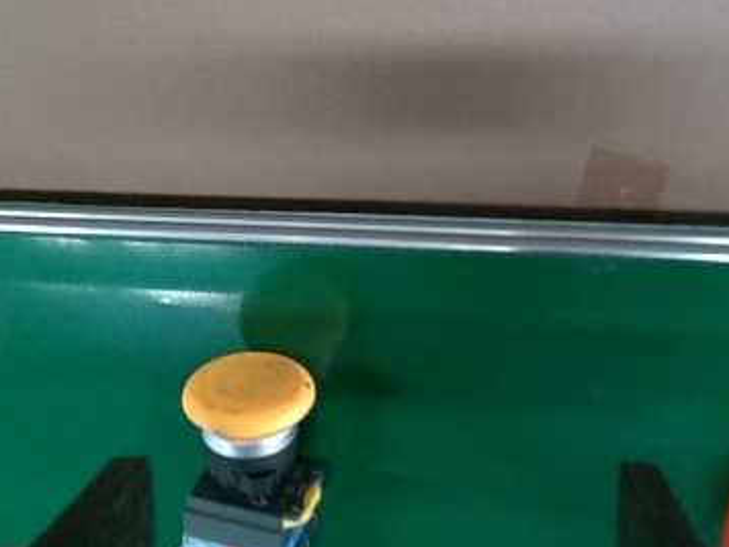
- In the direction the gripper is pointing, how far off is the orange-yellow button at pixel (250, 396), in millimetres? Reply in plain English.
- The axial distance from the jaws to the orange-yellow button at pixel (250, 396) is 77 millimetres.
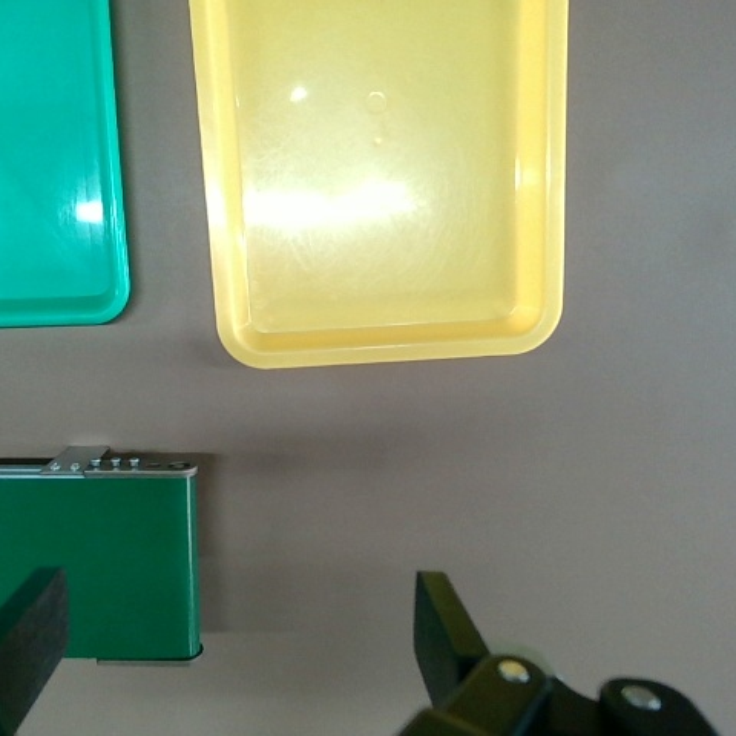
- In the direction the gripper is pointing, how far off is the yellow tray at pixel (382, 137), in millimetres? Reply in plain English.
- The axial distance from the jaws to the yellow tray at pixel (382, 137) is 315 millimetres.
